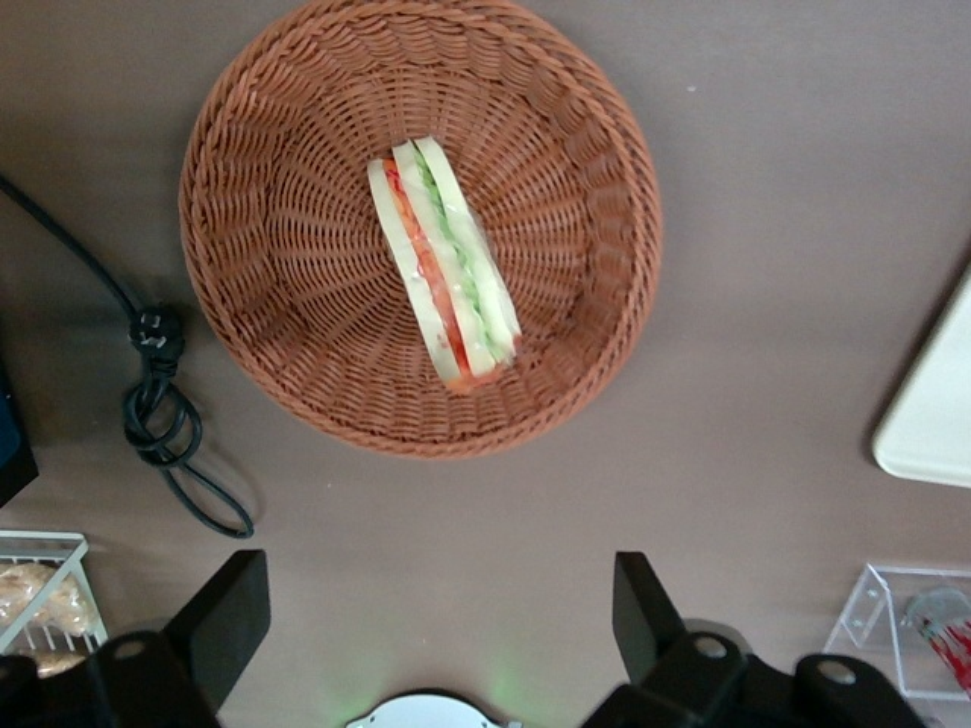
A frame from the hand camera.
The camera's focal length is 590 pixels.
**What is the position of the sandwich relative to the gripper's fingertip point, as x, y, z in mm with camera axes x right, y down, z forward?**
(-4, -92, 154)

